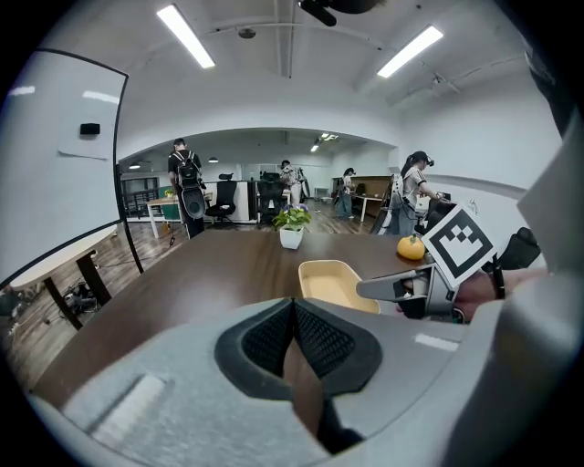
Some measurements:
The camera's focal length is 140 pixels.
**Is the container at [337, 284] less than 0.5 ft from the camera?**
no

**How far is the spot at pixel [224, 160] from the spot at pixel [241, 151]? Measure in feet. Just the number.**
2.5

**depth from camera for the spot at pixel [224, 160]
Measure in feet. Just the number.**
15.3

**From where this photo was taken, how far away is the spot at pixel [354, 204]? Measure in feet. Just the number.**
16.5

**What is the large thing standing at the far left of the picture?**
It is a whiteboard with a dark frame.

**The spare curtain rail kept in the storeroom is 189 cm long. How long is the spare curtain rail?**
189 cm long

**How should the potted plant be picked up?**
Grip the pot, not the leaves.

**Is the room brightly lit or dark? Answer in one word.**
Bright

